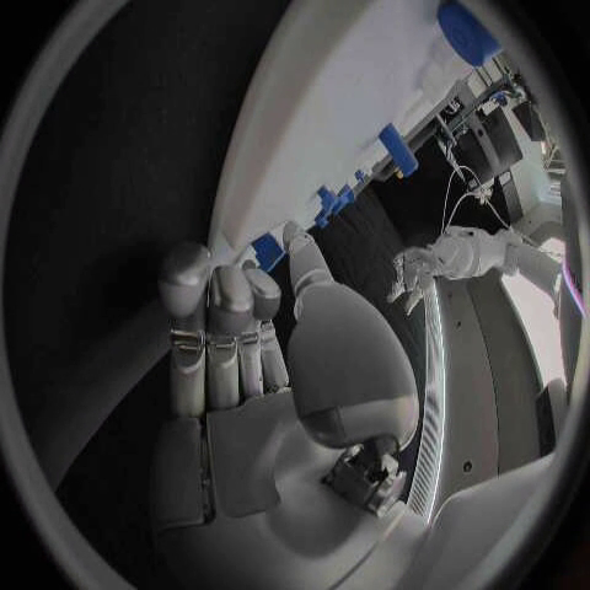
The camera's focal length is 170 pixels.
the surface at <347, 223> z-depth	146.2 cm
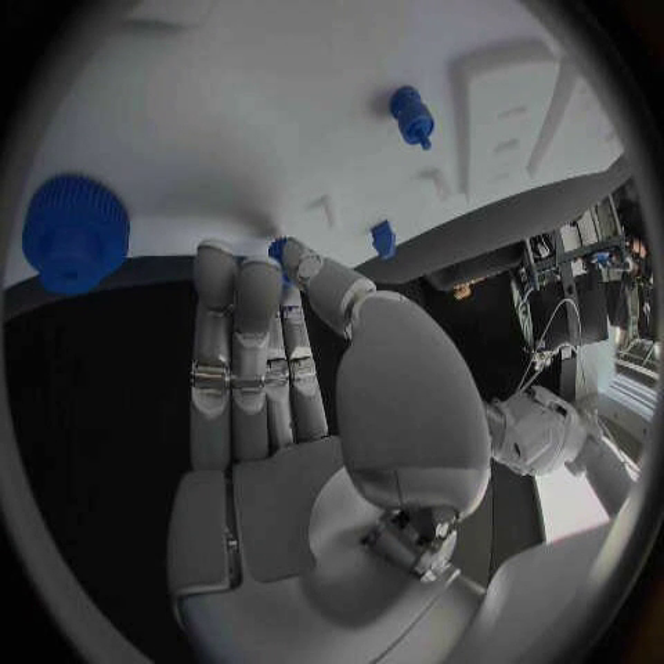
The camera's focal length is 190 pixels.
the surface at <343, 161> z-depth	7.9 cm
